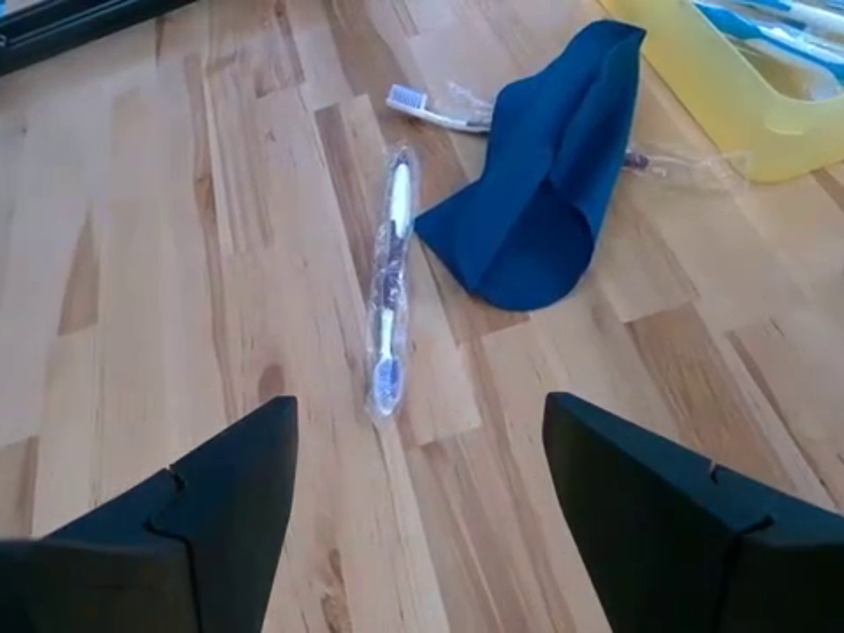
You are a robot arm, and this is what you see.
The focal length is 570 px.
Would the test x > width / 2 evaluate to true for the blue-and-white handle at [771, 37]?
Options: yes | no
yes
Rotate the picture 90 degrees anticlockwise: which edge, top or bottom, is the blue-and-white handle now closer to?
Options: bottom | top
top
